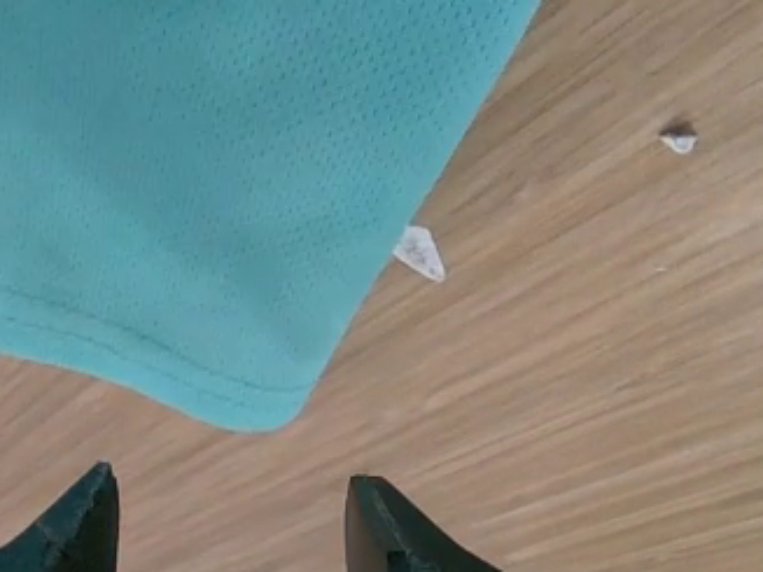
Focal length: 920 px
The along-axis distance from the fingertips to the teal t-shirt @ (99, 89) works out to 3.8 centimetres.
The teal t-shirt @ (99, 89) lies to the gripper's left.
